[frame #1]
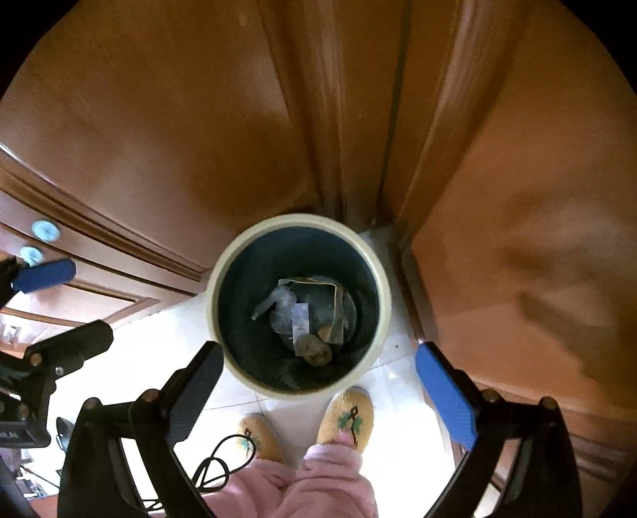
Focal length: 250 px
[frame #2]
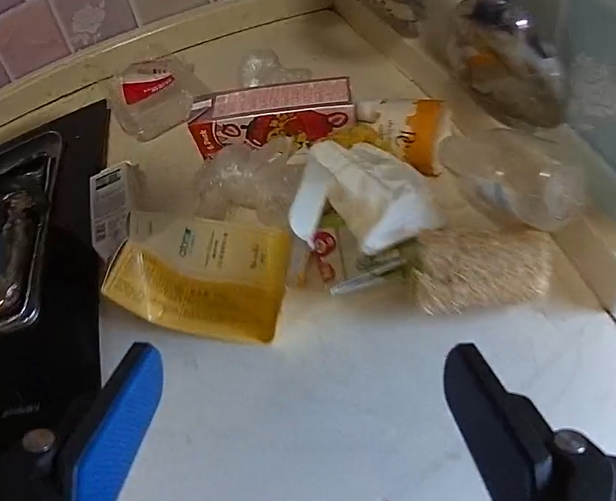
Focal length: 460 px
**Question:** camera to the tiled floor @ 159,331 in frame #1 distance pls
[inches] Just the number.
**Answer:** 21.1

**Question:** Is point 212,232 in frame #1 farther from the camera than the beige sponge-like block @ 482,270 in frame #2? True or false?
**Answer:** True.

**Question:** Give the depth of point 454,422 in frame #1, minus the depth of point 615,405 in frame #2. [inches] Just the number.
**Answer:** -5.9

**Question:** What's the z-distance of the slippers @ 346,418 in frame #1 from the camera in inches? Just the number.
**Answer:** 15.9

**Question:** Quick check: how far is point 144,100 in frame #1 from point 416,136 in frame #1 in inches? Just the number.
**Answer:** 8.1

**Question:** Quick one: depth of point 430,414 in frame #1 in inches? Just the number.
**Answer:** 15.9

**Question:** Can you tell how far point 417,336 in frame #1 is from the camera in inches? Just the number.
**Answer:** 14.0

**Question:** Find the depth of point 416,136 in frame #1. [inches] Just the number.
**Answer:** 6.6

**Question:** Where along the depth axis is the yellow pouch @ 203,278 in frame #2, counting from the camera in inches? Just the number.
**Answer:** 11.9

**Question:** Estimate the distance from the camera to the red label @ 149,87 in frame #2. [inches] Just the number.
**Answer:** 17.3

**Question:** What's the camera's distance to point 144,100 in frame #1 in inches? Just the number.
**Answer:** 3.8

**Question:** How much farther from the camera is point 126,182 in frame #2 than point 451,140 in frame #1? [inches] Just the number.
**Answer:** 8.5

